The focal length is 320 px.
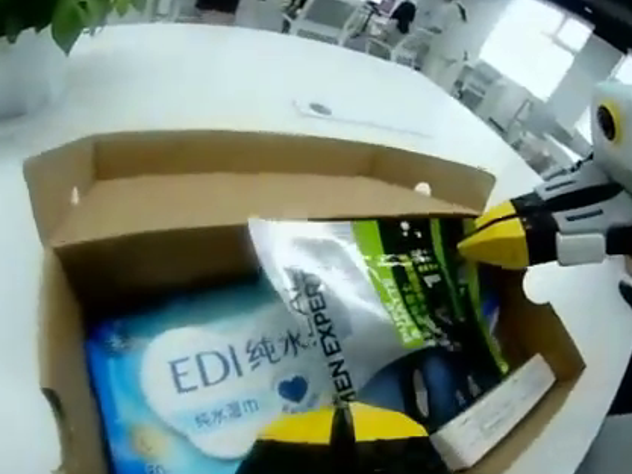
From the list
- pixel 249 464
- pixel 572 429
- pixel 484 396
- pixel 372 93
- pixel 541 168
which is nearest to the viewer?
pixel 249 464

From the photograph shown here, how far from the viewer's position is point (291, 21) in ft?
7.090

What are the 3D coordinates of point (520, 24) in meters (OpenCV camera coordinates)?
(3.171, -3.581, 3.556)

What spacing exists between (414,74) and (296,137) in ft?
3.172

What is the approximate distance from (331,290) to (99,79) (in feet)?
1.713

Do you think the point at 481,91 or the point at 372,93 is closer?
the point at 372,93

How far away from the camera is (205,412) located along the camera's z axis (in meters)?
0.130

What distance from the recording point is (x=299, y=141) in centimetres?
30.7

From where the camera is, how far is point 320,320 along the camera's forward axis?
133mm

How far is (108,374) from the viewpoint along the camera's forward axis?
0.406 ft

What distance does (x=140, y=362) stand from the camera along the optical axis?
0.447ft

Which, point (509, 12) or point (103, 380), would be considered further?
point (509, 12)

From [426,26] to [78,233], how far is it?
158.45 inches

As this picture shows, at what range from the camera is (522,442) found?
0.368ft

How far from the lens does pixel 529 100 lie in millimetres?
3696

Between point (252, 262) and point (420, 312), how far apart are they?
0.096 meters

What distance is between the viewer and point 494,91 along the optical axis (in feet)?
12.848

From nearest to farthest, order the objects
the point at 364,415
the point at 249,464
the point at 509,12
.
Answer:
the point at 249,464 < the point at 364,415 < the point at 509,12

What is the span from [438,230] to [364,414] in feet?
0.466

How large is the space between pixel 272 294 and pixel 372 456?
4.82 inches

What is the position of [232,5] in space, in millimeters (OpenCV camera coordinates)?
(-722, -1910, 2063)

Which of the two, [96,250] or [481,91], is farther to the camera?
[481,91]

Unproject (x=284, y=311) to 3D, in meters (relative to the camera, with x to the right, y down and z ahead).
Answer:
(-0.018, 0.041, 0.174)
